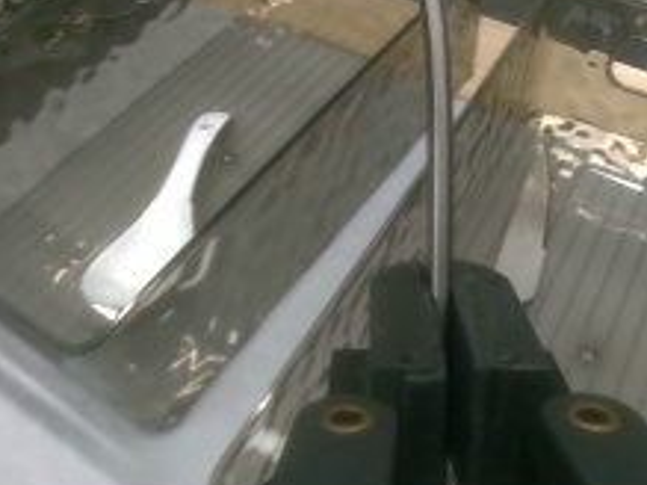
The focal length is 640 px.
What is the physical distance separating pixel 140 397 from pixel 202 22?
9.44 inches

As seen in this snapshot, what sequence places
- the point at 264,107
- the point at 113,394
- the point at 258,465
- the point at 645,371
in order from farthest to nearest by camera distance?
the point at 264,107, the point at 645,371, the point at 113,394, the point at 258,465

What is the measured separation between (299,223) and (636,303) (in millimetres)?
149

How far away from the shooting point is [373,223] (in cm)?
30.5

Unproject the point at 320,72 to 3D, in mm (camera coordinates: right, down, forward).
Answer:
(-1, -96, 371)

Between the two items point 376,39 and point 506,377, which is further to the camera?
point 376,39

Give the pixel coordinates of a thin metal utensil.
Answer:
[438,96]

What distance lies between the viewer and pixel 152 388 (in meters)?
0.232

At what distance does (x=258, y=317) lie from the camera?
0.274 meters

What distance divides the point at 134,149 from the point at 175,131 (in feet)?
0.077

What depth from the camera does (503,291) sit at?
0.296ft

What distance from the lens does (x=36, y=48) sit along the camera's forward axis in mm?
309

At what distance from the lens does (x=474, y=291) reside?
0.090 meters

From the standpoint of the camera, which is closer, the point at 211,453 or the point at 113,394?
the point at 113,394

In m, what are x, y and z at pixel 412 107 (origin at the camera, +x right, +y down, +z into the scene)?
(0.043, -0.064, 0.308)

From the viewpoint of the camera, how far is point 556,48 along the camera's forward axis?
305 millimetres

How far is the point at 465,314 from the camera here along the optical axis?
84mm

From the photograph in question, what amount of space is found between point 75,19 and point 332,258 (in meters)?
0.167
